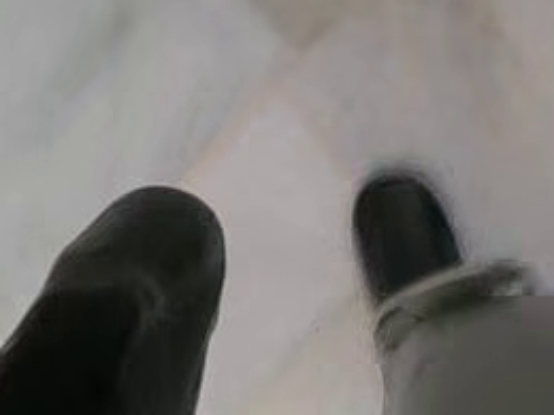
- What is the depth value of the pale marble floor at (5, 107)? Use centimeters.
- About 63.2 centimeters.
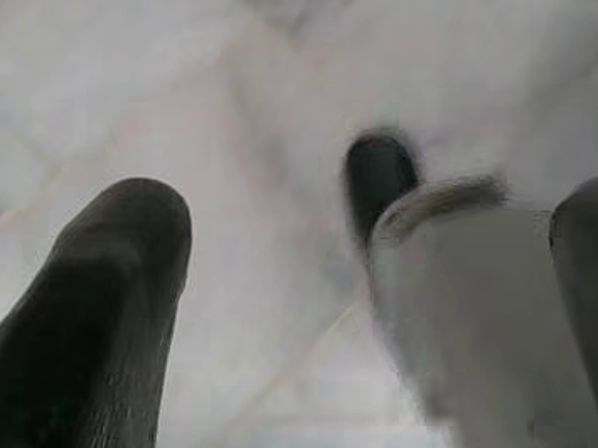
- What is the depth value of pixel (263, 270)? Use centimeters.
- About 61.3 centimeters.
